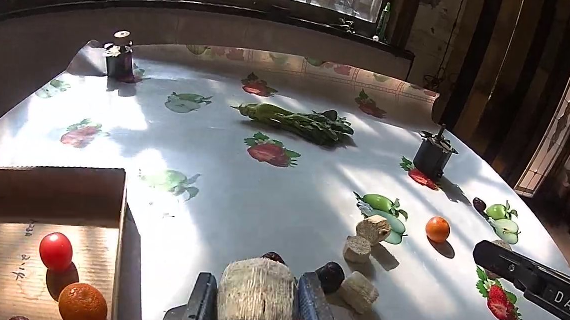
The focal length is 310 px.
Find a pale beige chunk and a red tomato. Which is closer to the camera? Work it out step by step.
Pale beige chunk: at (257, 288), depth ~ 10.5 cm
Red tomato: at (54, 248), depth ~ 19.9 cm
Depths: 10.5 < 19.9
Answer: pale beige chunk
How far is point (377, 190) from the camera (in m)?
0.401
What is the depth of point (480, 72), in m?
1.079
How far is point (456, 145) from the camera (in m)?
0.581
